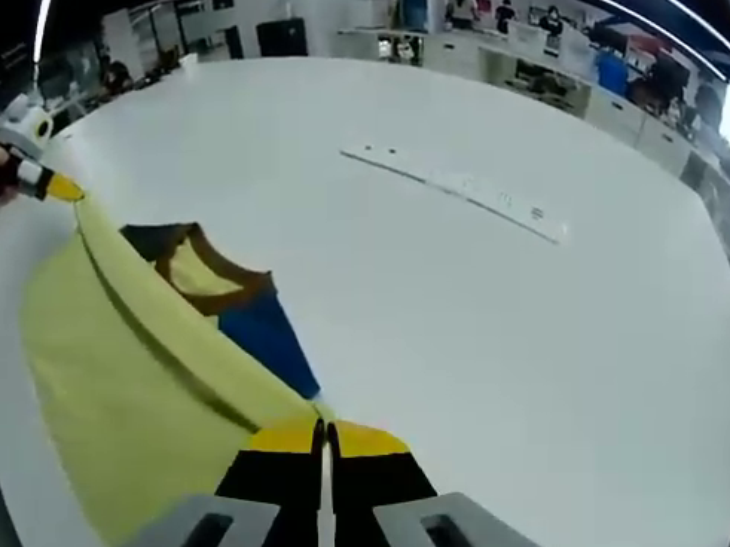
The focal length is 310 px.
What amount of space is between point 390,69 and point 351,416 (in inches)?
35.06

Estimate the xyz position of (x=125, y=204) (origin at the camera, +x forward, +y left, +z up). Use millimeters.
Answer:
(343, 334, 103)

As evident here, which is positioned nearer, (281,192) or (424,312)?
(424,312)

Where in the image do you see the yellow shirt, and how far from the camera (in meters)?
(133, 372), 0.161 meters

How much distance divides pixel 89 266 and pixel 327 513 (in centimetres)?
29.7

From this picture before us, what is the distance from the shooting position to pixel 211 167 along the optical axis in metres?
0.389

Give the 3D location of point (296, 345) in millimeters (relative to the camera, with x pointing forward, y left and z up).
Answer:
(206, 46, -49)

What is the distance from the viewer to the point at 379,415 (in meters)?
0.180

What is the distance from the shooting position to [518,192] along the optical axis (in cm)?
34.3

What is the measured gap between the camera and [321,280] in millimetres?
253

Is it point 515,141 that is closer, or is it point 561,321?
point 561,321

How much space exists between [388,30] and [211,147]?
2.168 metres

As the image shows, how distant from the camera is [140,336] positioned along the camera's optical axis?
0.582 ft

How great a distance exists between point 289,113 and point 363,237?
369 millimetres

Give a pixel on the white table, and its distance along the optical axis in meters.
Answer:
(482, 327), 0.223 meters

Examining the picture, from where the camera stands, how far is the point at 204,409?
0.153 metres

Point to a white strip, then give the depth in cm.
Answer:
(452, 182), 35.2 cm

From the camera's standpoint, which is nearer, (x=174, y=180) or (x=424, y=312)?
(x=424, y=312)

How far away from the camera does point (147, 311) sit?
0.606 ft

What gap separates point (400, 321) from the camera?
0.227m
